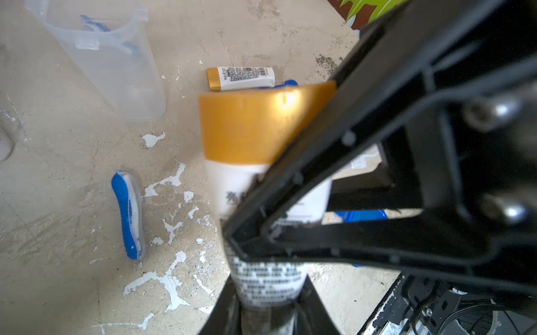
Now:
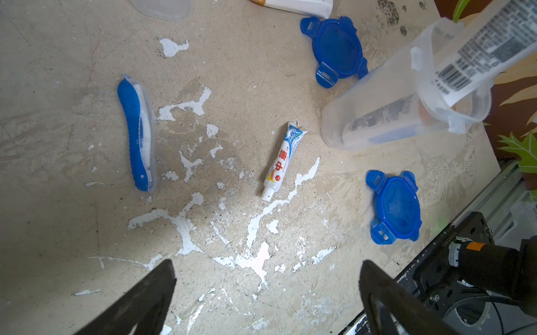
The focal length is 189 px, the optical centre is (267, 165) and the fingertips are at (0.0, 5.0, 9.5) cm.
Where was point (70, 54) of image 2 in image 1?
[77, 163]
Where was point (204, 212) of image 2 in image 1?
[187, 267]
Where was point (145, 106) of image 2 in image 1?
[132, 190]
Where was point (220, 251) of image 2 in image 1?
[205, 301]
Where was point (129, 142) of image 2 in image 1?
[121, 221]
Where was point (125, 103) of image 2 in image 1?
[117, 191]
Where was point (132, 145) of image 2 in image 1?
[123, 223]
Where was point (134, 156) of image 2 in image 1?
[125, 231]
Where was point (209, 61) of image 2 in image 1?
[182, 142]
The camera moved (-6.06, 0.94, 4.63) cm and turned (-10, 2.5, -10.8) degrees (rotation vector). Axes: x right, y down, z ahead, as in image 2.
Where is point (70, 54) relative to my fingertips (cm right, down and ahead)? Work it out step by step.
In image 1: (77, 163)
Lens distortion: small, but non-square pixels can throw off triangulation
Depth by eye ≈ 18.1 cm
Right of the camera ≈ -18.9 cm
Down from the camera ≈ -10.1 cm
Offset = (right, down, depth) - fingertips = (-18.9, -10.1, 18.1) - (0.0, 5.0, 9.5) = (-18.9, -15.1, 8.6) cm
Is that point where the fingertips would close? no
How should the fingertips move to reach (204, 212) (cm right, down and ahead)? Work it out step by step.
In image 1: (187, 267)
Lens distortion: small
Without the rotation = (187, 267) rotated by (10, -2.5, 10.8) degrees = (169, 213)
Shift in x = 169 - 204 = -35 px
Pixels from centre = 169 - 267 = -98 px
Depth = (focal length * move right - pixels from centre * move ahead) / shift = (189 * (-6.06) - (-98) * 4.63) / (-35) = (-1145.34 - (-453.74)) / (-35) = -691.6 / (-35) = 19.8 cm
Right of the camera ≈ -6.6 cm
Down from the camera ≈ 4.6 cm
Offset = (right, down, depth) - fingertips = (-6.6, 4.6, 19.8) - (0.0, 5.0, 9.5) = (-6.6, -0.4, 10.3) cm
Is that point where the fingertips would close? no
